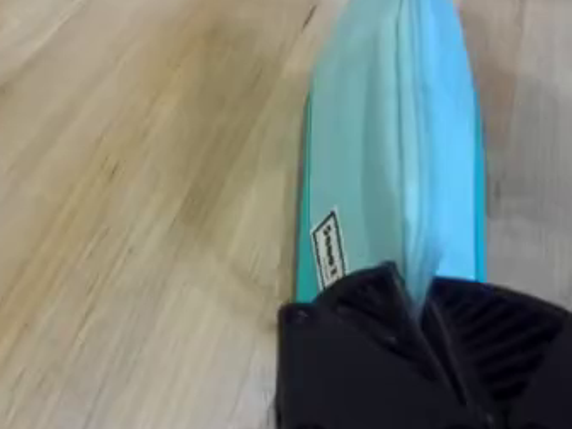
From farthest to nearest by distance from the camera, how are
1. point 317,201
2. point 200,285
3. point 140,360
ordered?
1. point 200,285
2. point 140,360
3. point 317,201

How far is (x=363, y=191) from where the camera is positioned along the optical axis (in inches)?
8.32

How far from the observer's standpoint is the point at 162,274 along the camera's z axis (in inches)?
11.05

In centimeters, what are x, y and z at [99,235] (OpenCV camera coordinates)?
(-8.8, 1.0, 29.0)

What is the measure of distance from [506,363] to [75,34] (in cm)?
31.9

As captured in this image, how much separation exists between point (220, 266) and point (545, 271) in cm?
15.6

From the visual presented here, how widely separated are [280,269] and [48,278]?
10.5 cm

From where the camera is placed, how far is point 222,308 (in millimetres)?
273

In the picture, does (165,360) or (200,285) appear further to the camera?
(200,285)

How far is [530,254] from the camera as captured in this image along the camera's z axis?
1.005ft

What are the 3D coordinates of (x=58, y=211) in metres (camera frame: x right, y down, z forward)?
(-0.110, -0.001, 0.297)

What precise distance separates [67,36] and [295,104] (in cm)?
14.5

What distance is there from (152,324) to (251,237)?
0.208ft

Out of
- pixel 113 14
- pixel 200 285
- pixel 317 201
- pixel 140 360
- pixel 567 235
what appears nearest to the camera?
pixel 317 201

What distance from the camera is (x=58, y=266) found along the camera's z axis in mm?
279

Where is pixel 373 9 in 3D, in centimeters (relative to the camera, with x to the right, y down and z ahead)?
(3.4, -7.9, 24.3)

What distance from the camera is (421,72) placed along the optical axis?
0.233 metres

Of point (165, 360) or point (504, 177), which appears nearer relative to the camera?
point (165, 360)

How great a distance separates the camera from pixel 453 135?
0.220 m

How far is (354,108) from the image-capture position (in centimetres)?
22.6

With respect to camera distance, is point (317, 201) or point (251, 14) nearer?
point (317, 201)

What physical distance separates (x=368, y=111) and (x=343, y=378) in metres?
0.117

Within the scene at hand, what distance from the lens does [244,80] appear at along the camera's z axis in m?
0.361
